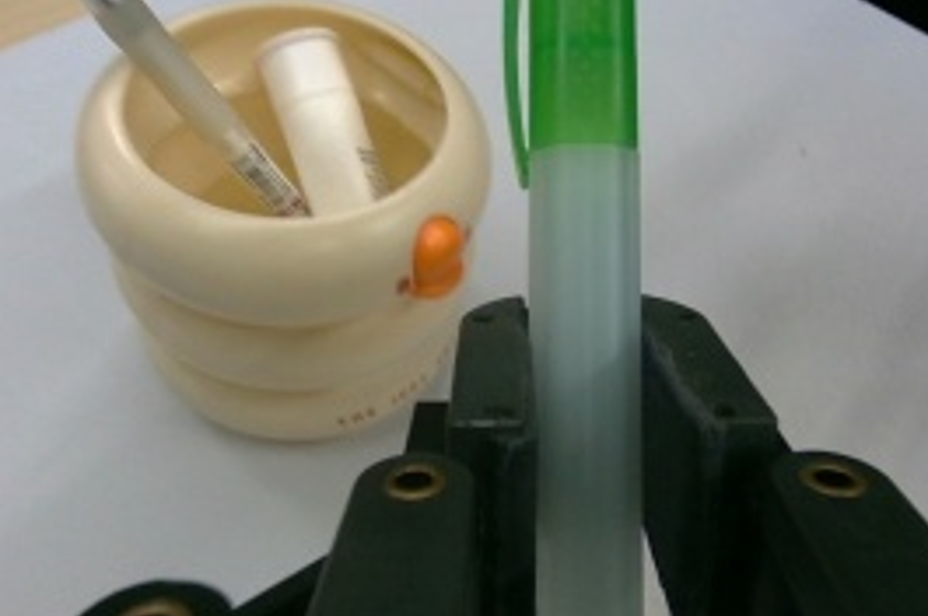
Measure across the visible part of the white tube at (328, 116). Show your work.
Real size ≈ 2.1 cm
Edge pixels: (285, 132), (358, 106)
Size in the image = √((358 − 285)² + (132 − 106)²) = 77 px
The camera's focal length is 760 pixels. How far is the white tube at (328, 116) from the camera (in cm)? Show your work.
Depth = focal length × real size ÷ size in the image = 760 × 2.1 ÷ 77 = 20.7 cm
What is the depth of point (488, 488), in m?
0.07
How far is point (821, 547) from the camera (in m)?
0.06
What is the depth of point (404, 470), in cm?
7.2
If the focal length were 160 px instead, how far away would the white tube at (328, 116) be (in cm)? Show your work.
Depth = focal length × real size ÷ size in the image = 160 × 2.1 ÷ 77 = 4.4 cm
